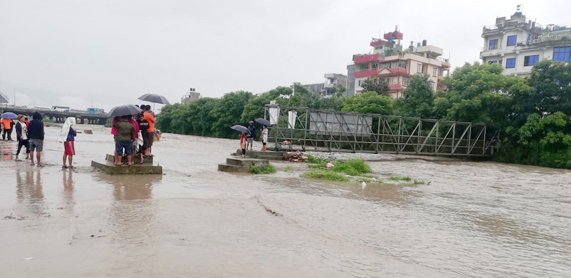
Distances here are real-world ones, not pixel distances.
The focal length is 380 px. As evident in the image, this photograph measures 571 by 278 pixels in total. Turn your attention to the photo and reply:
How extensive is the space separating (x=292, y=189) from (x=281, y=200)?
182 centimetres

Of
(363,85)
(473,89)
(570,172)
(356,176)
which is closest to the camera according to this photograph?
(356,176)

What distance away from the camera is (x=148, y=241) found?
4.71 metres

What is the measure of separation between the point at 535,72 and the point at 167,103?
27.7 metres

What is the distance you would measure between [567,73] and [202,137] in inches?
1933

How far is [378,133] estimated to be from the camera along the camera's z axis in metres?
25.5

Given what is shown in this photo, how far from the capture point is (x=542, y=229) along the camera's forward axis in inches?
281

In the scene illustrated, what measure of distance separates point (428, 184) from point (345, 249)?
368 inches

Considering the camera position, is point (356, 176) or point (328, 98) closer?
point (356, 176)

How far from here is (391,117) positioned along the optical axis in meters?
25.3

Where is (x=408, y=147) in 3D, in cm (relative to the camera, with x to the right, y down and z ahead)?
(1093, 77, 3412)

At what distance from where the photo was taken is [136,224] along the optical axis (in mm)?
5465

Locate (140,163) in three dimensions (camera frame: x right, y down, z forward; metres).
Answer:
(-4.17, 0.69, 10.99)

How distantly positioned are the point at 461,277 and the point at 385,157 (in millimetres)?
26466

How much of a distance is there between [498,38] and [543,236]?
49964mm

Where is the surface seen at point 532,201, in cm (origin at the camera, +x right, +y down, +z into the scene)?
(719, 181, 1118)

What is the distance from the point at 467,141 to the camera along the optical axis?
31.1 m

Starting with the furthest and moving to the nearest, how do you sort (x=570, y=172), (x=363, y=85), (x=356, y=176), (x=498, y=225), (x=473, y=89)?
(x=363, y=85), (x=473, y=89), (x=570, y=172), (x=356, y=176), (x=498, y=225)

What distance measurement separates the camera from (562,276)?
456cm

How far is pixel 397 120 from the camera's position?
36312mm

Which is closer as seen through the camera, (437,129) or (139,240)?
(139,240)

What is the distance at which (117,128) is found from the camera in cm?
983

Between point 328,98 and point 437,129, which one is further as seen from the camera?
point 328,98
